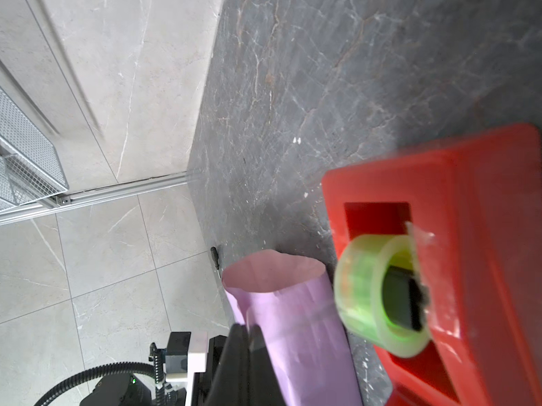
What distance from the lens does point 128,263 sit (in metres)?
0.739

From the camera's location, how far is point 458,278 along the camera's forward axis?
0.085 meters

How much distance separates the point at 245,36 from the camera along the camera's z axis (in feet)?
0.893

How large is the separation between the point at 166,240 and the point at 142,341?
0.309m

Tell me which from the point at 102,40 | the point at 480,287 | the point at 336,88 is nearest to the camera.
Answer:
the point at 480,287

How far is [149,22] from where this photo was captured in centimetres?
31.8

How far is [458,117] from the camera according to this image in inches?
5.04

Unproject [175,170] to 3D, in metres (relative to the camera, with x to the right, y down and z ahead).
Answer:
(-0.361, -0.114, 0.826)

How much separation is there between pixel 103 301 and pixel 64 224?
0.887 feet

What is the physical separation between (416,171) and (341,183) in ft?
0.111

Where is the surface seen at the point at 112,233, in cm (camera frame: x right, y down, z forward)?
(-54.5, 9.8, 73.8)

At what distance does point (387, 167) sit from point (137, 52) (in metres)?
0.424

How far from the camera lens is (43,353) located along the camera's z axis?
0.597 meters

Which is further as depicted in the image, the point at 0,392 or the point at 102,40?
the point at 0,392

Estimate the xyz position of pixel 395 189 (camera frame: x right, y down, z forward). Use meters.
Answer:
(0.047, -0.005, 0.095)

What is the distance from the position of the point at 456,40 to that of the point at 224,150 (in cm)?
33.9

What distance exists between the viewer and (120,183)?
0.762 m

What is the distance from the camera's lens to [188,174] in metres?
0.753

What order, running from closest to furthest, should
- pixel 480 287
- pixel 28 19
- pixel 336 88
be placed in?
pixel 480 287 → pixel 336 88 → pixel 28 19

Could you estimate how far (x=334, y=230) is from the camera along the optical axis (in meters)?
0.127

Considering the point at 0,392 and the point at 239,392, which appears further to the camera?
the point at 0,392

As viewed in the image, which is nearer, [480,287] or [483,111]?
[480,287]

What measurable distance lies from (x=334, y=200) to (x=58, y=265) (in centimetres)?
89.9
